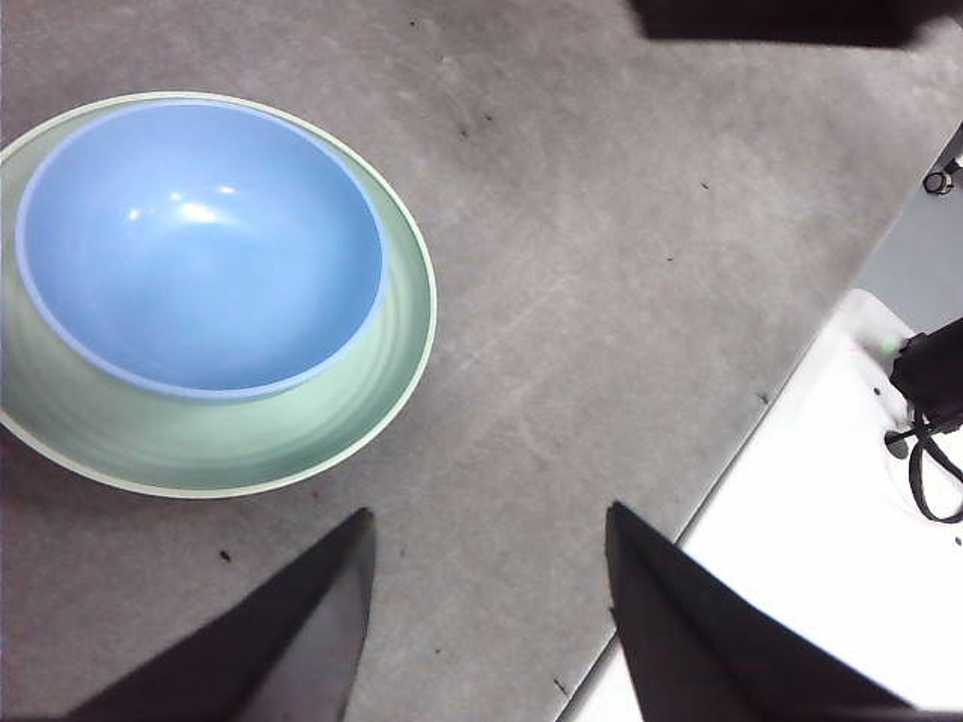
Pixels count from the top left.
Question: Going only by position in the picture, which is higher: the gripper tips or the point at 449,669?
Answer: the gripper tips

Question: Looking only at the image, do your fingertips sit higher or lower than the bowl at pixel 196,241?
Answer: lower

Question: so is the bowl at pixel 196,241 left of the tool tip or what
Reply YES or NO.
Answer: YES

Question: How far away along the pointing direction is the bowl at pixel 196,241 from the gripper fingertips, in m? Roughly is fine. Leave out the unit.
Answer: 0.19

